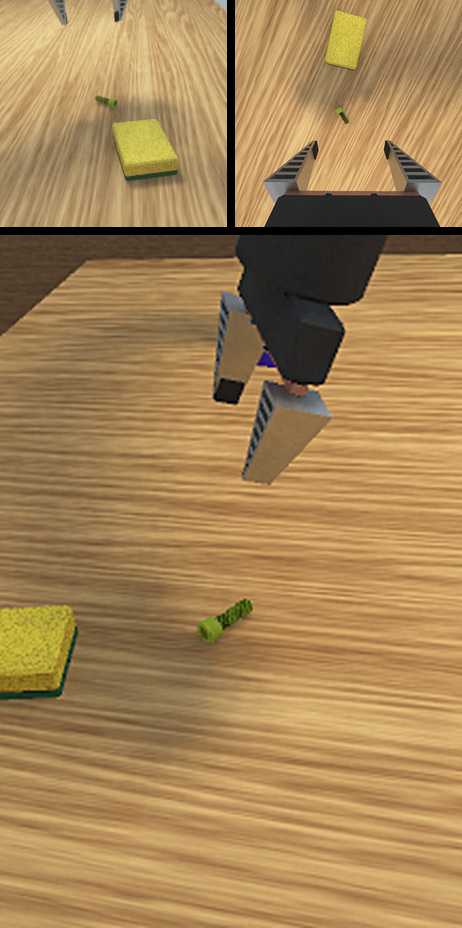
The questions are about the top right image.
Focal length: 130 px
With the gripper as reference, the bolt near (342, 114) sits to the left.
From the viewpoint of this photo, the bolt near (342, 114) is 27.3 cm away.
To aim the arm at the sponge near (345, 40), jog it 1.1 cm to the left and 11.7 cm up.
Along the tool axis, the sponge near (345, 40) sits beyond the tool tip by 16.9 cm.
